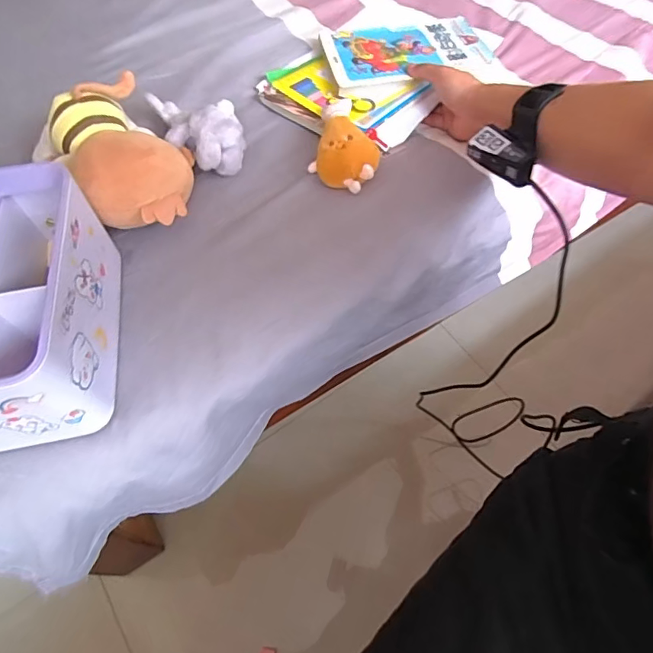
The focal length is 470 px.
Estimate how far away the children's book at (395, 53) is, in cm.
64.7
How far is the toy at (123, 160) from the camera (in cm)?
50.0
